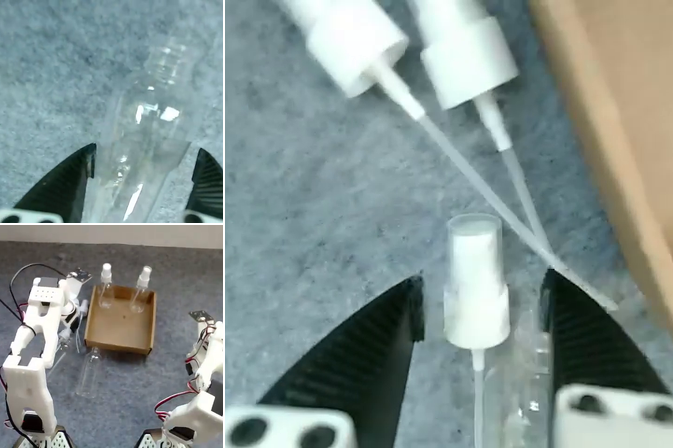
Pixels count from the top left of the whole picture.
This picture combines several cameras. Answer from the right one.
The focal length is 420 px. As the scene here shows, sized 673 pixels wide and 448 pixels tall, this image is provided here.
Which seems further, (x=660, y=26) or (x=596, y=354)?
(x=660, y=26)

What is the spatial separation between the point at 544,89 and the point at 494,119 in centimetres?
2.1

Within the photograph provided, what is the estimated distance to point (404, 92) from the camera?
114 mm

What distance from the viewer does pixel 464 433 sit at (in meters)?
0.18

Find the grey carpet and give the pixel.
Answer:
[262, 186]

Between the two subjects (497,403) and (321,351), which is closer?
(321,351)

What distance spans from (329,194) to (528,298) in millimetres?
79

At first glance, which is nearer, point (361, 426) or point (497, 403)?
point (361, 426)

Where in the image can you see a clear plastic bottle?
[515,397]

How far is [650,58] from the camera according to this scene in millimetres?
119

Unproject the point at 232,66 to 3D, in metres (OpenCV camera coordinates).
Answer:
(-0.064, -0.047, 0.126)

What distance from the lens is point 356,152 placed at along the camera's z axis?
5.29 inches

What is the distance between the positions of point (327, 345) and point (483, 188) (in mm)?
68

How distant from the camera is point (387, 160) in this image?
135mm

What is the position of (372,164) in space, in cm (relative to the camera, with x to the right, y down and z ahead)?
(-2.5, -1.9, 13.6)

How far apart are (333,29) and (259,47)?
33mm

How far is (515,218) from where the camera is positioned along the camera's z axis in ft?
0.46

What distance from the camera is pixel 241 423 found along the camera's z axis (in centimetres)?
7.3

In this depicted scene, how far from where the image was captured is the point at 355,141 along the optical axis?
0.437ft
